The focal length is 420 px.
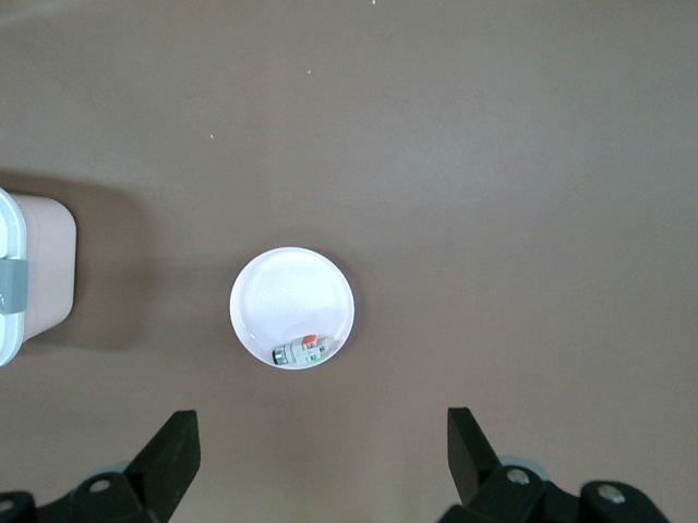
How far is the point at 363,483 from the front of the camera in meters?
0.68

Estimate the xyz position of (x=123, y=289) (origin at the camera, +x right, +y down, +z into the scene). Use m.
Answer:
(-0.351, 0.040, 0.647)

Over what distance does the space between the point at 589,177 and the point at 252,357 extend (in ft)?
1.85

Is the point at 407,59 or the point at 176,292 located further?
the point at 176,292

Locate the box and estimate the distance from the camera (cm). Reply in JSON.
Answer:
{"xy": [34, 267], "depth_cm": 53.0}

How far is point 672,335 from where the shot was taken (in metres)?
0.62

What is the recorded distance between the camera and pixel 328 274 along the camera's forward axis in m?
0.62

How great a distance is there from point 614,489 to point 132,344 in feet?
2.29

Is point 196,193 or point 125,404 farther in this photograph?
point 125,404

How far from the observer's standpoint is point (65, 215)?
2.008 feet

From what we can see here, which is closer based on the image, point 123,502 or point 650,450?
point 123,502

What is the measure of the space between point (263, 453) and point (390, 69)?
24.29 inches

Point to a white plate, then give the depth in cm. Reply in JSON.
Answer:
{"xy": [287, 295], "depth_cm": 63.4}

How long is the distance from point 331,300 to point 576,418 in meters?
0.42

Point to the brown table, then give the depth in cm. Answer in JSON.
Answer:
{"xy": [492, 163], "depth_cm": 60.0}

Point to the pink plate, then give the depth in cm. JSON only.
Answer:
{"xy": [267, 287], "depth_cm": 63.2}

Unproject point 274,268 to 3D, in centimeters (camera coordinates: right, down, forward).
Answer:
(-11.4, 0.8, 62.8)

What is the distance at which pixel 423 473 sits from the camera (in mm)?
668

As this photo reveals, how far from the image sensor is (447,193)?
608mm

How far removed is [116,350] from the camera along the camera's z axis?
66.1 cm

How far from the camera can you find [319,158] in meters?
0.61
